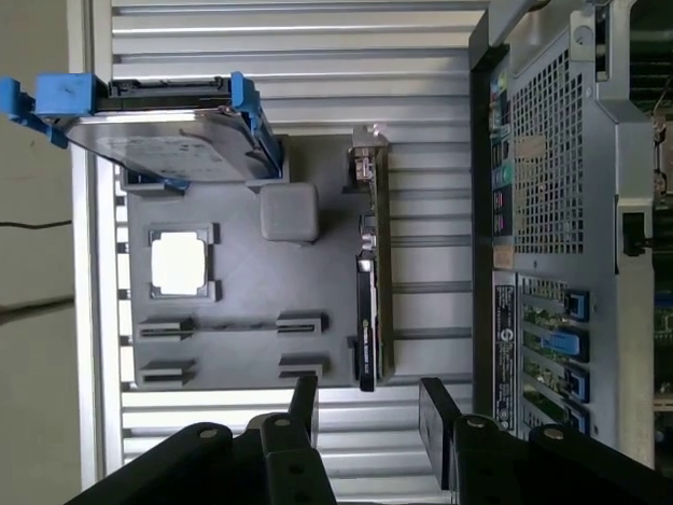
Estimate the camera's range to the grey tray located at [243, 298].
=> It's roughly 35.2 cm from the lens.
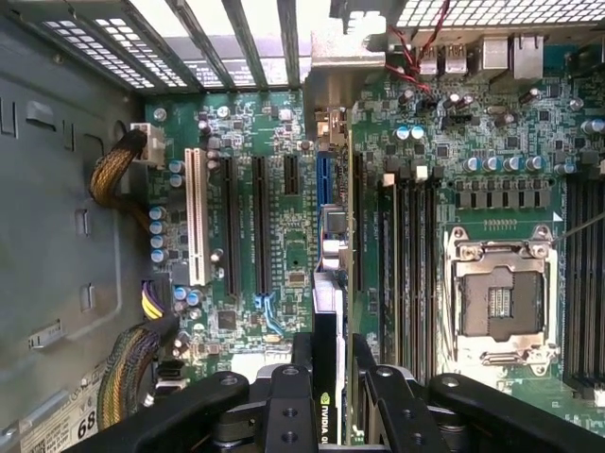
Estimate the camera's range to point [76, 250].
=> It's roughly 18.0 cm from the lens.
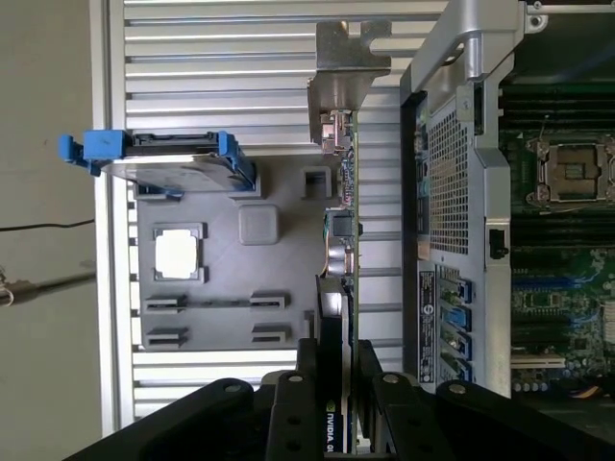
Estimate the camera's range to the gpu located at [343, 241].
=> It's roughly 16.1 cm from the lens.
